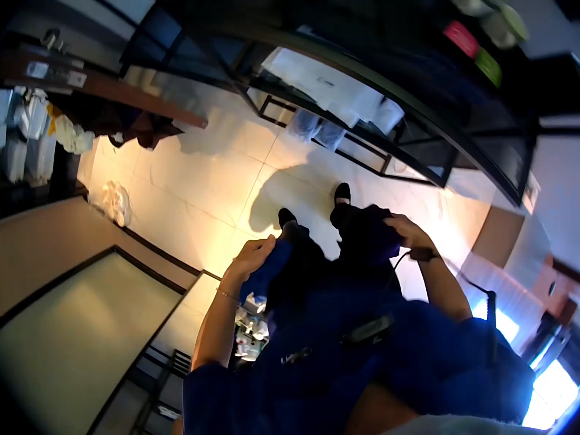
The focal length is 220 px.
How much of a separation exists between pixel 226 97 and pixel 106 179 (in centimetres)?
101.7

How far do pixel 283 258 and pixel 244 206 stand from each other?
694mm

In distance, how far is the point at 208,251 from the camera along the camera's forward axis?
4.033 ft

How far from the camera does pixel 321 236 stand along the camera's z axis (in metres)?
1.18

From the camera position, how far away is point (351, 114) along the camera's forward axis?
0.53m

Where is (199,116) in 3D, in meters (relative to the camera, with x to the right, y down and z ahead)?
(-0.500, -0.549, 1.060)

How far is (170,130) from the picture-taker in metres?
0.83

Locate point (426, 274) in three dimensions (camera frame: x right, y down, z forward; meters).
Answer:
(0.295, 0.128, 0.406)

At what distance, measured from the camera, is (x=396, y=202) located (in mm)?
1144

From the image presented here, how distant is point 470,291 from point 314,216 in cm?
137.3

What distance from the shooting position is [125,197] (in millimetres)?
1108

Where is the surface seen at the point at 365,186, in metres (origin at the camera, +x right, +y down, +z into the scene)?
(0.399, -0.161, 1.128)

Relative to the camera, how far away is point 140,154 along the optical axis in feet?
3.59

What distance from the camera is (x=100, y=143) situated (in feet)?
3.43

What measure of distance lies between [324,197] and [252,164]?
0.41m

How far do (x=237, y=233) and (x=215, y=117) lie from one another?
2.136ft

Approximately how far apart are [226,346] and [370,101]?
65.5 cm

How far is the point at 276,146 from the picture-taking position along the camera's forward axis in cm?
109.3

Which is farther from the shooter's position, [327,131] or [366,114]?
[327,131]
